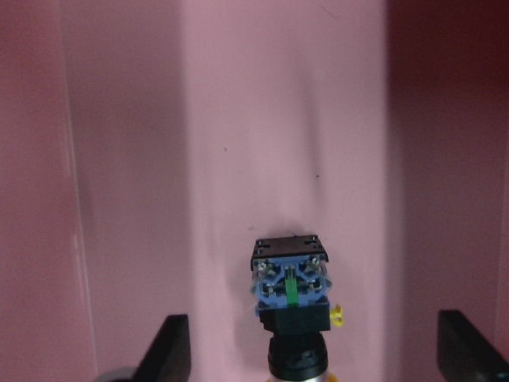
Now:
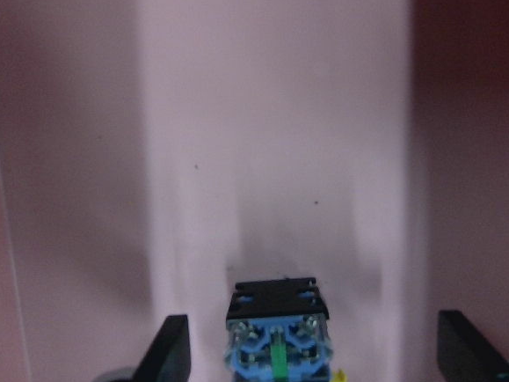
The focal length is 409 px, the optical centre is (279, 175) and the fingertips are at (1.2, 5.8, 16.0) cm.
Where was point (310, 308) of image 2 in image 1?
[314, 250]
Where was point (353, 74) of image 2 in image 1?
[344, 78]
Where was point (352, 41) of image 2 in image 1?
[343, 53]
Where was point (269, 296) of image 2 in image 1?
[283, 246]
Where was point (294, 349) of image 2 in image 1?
[302, 282]
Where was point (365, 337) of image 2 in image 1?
[356, 284]
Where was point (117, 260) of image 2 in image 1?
[164, 222]
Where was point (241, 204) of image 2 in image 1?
[260, 178]
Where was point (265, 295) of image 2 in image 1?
[280, 244]
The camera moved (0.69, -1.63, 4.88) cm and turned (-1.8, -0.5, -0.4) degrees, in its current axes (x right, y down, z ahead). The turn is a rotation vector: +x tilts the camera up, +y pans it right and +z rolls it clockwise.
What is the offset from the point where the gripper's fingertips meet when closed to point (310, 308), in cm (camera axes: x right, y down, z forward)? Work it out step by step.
Match in image 1: (314, 250)
Lens distortion: small
With the camera's turn undone = (314, 250) rotated by (1.8, 0.5, 0.4) degrees = (317, 237)
Parallax in y = 237 - 308 = -71 px
Pixels from centre = 237 - 175 = 62 px
Depth = (focal length * move down - pixels from centre * move ahead) / parallax = (409 * (-1.63) - 62 * 4.88) / (-71) = (-666.67 - 302.56) / (-71) = -969.23 / (-71) = 13.7 cm
Right of the camera = (x - centre x) * depth / focal length = (310 - 279) * 13.7 / 409 = 1.0 cm
Down from the camera = (y - centre y) * depth / focal length = (308 - 175) * 13.7 / 409 = 4.5 cm
Offset = (right, down, depth) - fingertips = (1.0, 4.5, 13.7) - (1.2, 5.8, 16.0) = (-0.2, -1.3, -2.3) cm
Between the fingers? maybe
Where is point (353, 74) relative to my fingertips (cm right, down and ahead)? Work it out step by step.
Match in image 1: (344, 78)
Lens distortion: small
With the camera's turn undone = (344, 78) rotated by (1.8, 0.5, 0.4) degrees = (349, 65)
Parallax in y = 65 - 74 = -9 px, too small to triangulate
Depth by eye ≈ 15.3 cm
Right of the camera = (x - centre x) * depth / focal length = (353 - 279) * 15.3 / 409 = 2.8 cm
Down from the camera = (y - centre y) * depth / focal length = (74 - 175) * 15.3 / 409 = -3.8 cm
Offset = (right, down, depth) - fingertips = (2.8, -3.8, 15.3) - (1.2, 5.8, 16.0) = (1.6, -9.6, -0.7) cm
Between the fingers? no
